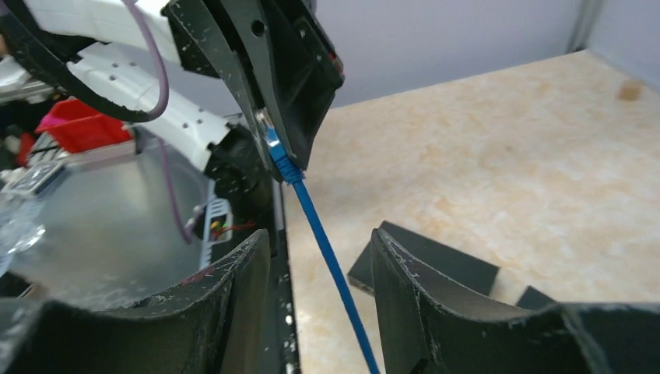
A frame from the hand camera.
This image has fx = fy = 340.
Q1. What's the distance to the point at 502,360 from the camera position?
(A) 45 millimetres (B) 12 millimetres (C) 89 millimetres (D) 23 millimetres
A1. A

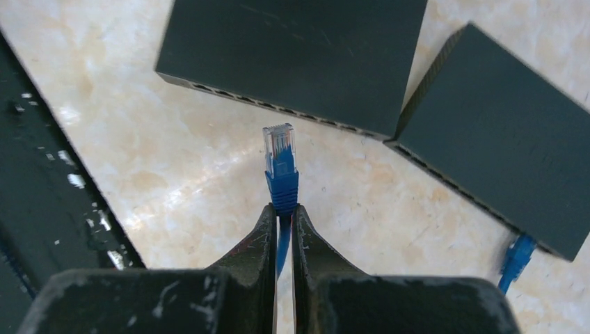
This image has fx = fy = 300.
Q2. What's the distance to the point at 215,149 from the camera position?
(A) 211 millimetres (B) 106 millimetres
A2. A

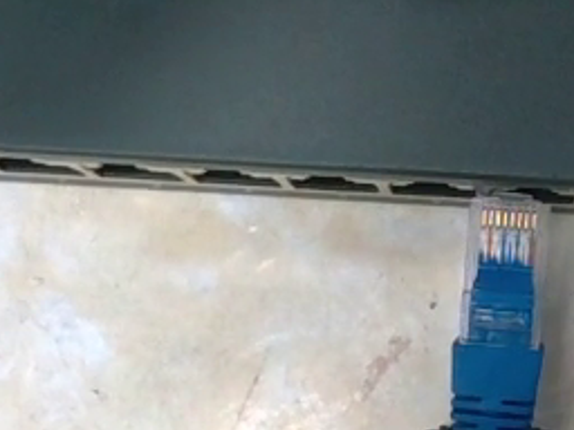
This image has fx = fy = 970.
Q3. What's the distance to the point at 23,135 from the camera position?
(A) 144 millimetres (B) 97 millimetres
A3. A

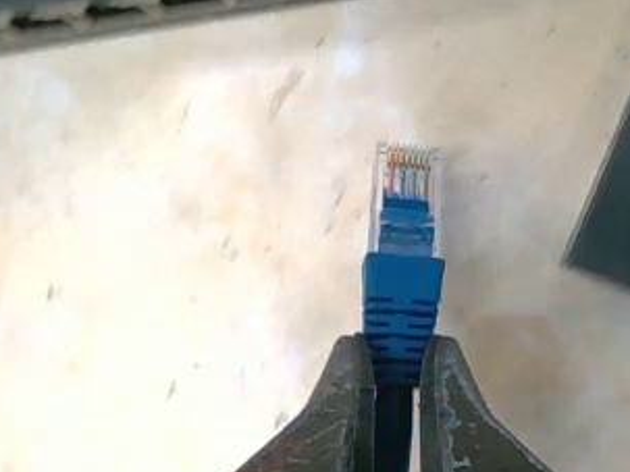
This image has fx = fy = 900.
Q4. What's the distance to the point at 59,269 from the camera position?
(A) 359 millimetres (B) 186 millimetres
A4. B

